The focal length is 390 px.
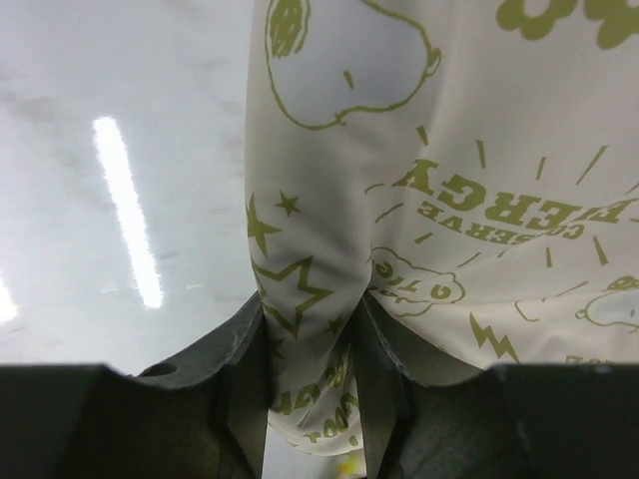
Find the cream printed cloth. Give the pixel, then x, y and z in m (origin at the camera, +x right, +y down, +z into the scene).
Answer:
(449,120), at (0.040, -0.037, 0.119)

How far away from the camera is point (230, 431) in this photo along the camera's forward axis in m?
0.070

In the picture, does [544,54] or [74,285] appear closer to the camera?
[544,54]

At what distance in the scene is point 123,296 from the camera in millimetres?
150

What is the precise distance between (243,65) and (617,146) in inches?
4.78

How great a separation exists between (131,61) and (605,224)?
0.546ft

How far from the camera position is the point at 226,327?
0.333 feet

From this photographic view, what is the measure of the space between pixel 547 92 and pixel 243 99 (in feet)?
0.308

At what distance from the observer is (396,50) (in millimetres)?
104

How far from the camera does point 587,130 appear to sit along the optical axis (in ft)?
0.400

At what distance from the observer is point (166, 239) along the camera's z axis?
0.142 metres

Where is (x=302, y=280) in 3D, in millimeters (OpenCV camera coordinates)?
(-4, 11, 110)

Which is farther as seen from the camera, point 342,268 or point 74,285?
point 74,285

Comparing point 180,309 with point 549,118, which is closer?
point 549,118

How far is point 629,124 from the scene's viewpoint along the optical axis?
0.395ft

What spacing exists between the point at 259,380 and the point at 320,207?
5.0 cm

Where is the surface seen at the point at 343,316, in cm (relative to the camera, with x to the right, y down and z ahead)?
(0.8, 2.3, 11.9)

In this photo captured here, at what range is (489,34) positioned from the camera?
0.361 feet
